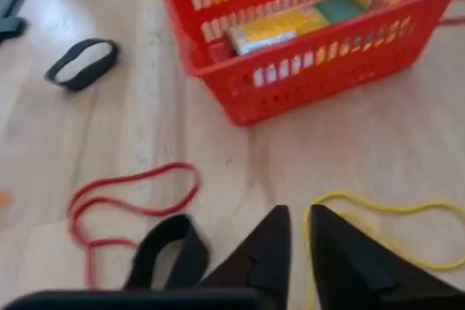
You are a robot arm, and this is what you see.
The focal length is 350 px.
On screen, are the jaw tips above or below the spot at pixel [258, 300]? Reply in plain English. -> In the image, the jaw tips are above the spot at pixel [258, 300].
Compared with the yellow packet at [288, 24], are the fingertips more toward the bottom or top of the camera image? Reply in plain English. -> The fingertips are closer to the bottom edge than the yellow packet at [288, 24].
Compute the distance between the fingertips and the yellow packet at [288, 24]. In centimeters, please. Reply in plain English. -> About 17.9 cm from the yellow packet at [288, 24].
